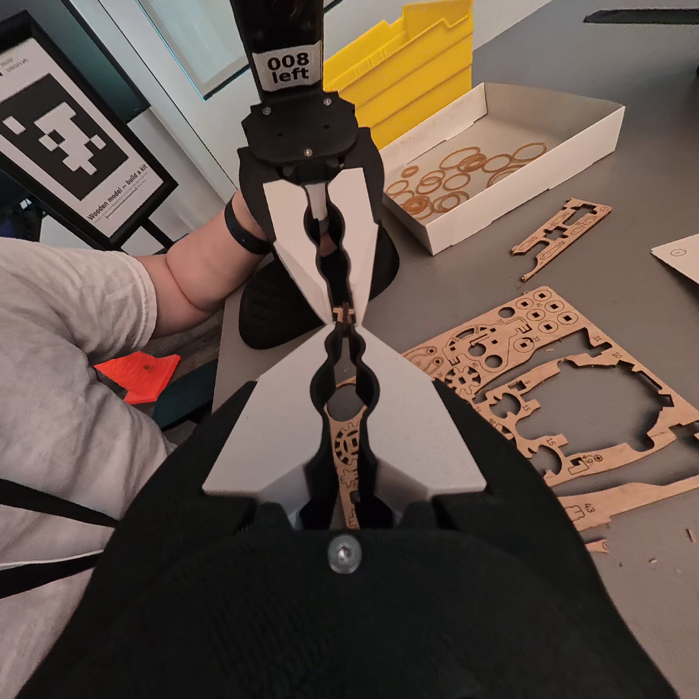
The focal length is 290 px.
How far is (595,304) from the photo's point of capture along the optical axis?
0.607ft

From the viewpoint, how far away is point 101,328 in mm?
310

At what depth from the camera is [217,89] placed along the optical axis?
2.08 m

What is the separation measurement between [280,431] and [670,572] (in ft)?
0.54

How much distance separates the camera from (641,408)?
0.15 metres

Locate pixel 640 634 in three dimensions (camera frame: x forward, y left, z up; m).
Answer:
(0.111, -0.110, -0.108)

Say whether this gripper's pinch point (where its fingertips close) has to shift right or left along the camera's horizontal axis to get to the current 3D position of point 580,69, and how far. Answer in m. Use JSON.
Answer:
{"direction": "right", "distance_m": 0.264}

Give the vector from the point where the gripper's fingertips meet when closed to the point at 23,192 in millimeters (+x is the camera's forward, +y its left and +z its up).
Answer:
(984, 1262, 594)

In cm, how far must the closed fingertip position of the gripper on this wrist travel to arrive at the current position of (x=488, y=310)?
12.2

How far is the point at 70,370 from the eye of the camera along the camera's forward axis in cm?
26.5

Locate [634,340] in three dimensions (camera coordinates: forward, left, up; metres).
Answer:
(0.165, -0.160, 0.005)

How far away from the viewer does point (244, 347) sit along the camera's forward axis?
0.32 meters

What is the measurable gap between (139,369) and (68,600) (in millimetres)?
1713

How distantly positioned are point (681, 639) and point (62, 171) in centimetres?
91.3

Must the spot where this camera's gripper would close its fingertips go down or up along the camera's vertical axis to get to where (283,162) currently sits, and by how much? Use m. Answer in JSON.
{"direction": "up", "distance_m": 0.104}

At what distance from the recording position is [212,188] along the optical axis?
2348mm

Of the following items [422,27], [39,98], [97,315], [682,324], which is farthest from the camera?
[39,98]

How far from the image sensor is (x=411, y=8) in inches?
16.06

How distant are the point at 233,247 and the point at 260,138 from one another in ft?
0.57

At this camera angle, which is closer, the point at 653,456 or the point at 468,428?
the point at 468,428

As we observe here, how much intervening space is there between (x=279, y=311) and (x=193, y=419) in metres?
0.31

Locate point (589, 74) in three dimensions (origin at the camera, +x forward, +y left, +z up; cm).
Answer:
(32.0, -26.1, 30.0)

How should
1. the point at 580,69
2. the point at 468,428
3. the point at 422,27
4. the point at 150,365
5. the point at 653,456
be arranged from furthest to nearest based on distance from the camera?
the point at 150,365 → the point at 422,27 → the point at 580,69 → the point at 653,456 → the point at 468,428

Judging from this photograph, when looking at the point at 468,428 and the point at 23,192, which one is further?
the point at 23,192

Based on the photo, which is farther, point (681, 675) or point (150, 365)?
point (150, 365)

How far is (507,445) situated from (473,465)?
0.01 m

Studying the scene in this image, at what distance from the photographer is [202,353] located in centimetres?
173.8
